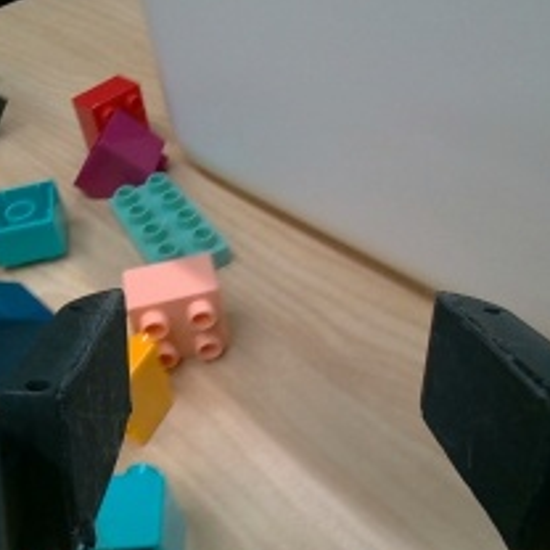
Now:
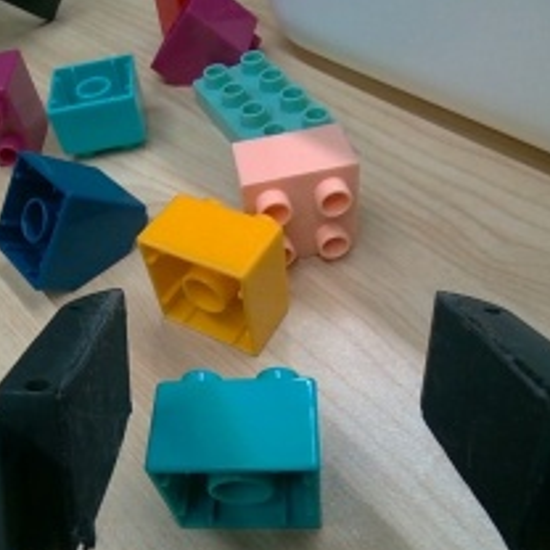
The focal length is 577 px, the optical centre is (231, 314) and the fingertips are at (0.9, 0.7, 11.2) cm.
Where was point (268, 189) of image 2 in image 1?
[149, 310]
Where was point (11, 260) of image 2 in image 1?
out of view
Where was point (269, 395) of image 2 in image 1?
[131, 489]
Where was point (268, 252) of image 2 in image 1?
[148, 358]
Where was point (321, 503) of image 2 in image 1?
out of view
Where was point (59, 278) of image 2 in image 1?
out of view
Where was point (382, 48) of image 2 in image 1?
[256, 177]
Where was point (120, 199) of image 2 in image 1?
[35, 316]
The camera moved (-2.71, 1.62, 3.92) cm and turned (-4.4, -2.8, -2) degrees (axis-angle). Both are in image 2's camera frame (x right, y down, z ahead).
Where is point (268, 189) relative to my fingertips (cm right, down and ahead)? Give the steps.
Same point in image 1: (149, 310)
Lens distortion: small
Corrected for the turn = (149, 310) rotated by (4.4, 2.8, 2) degrees = (178, 263)
Parallax in x = 178 - 268 = -90 px
Pixels from centre = 178 - 231 = -53 px
Depth = (focal length * move right - pixels from centre * move ahead) / parallax = (577 * (-2.71) - (-53) * 3.92) / (-90) = (-1563.67 - (-207.76)) / (-90) = -1355.91 / (-90) = 15.1 cm
Right of the camera = (x - centre x) * depth / focal length = (268 - 231) * 15.1 / 577 = 1.0 cm
Down from the camera = (y - centre y) * depth / focal length = (189 - 314) * 15.1 / 577 = -3.3 cm
Offset = (right, down, depth) - fingertips = (1.0, -3.3, 15.1) - (0.9, 0.7, 11.2) = (0.1, -4.0, 3.9) cm
Would closing now pinch that exact spot? no
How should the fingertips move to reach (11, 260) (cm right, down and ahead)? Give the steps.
Same point in image 1: out of view, so can't triangulate
Depth by eye: about 17.8 cm
Right of the camera = (x - centre x) * depth / focal length = (11 - 231) * 17.8 / 577 = -6.8 cm
Down from the camera = (y - centre y) * depth / focal length = (260 - 314) * 17.8 / 577 = -1.7 cm
Offset = (right, down, depth) - fingertips = (-6.8, -1.7, 17.8) - (0.9, 0.7, 11.2) = (-7.7, -2.4, 6.6) cm
Would closing now pinch that exact spot? no
